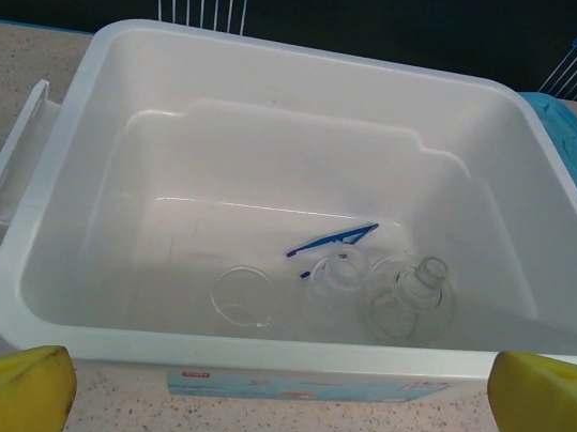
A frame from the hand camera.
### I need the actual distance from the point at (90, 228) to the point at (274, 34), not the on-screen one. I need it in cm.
44.3 cm

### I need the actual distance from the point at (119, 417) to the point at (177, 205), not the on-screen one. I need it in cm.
19.3 cm

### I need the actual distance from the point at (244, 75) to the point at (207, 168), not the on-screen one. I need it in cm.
10.2 cm

